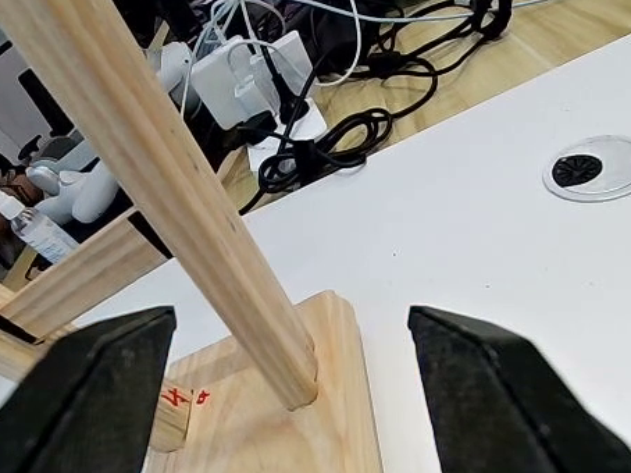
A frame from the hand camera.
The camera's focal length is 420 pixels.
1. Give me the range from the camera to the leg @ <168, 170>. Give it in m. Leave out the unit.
0.129
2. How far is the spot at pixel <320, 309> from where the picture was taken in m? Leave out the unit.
0.246
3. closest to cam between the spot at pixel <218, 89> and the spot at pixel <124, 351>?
spot at pixel <124, 351>
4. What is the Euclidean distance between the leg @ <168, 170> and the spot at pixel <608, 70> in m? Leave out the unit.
0.344
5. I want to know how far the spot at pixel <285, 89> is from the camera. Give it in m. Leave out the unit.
0.481
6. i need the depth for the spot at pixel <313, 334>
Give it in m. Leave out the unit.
0.233
